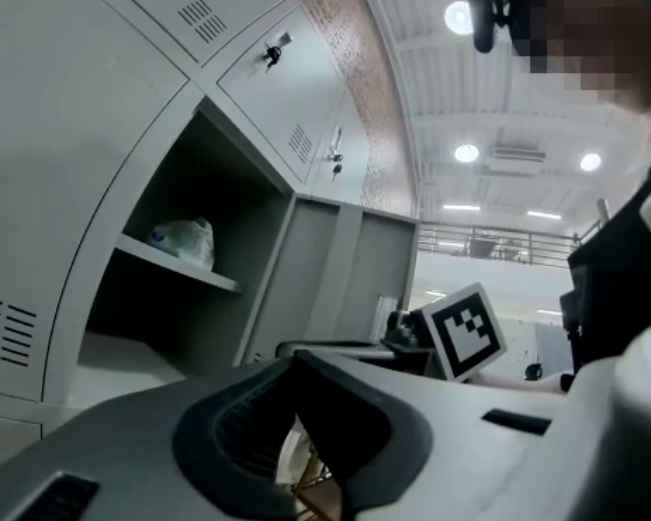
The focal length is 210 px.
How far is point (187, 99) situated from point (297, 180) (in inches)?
10.20

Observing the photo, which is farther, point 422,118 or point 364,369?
point 422,118

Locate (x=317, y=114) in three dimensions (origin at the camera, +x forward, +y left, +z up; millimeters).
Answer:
(453, 11, 354)

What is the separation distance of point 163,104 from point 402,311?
0.36m

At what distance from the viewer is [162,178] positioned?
17.98 inches

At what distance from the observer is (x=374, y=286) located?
1.248 ft

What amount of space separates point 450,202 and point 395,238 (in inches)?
240.84

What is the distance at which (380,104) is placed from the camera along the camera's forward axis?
2.30 metres

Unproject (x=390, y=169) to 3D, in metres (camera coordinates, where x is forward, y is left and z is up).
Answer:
(2.875, -0.948, 1.281)

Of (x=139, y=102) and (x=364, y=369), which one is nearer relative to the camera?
(x=364, y=369)

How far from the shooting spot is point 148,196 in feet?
1.44

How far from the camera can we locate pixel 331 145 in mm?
528

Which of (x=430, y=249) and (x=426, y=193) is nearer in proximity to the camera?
(x=430, y=249)

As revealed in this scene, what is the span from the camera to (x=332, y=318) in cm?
35.8

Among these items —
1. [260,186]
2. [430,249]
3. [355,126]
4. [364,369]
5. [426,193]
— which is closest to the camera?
[364,369]

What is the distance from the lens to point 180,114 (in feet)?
0.63

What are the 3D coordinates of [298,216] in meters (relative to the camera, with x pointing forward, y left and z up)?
(0.420, 0.053, 0.090)

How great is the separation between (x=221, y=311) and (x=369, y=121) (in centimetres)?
232.0

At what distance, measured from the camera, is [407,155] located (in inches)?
162.38

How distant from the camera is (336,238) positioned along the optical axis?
393 millimetres

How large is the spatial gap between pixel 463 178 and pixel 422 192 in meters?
1.13

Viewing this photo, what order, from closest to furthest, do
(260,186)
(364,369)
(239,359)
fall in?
(364,369)
(239,359)
(260,186)

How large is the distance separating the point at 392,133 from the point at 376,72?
0.98 meters
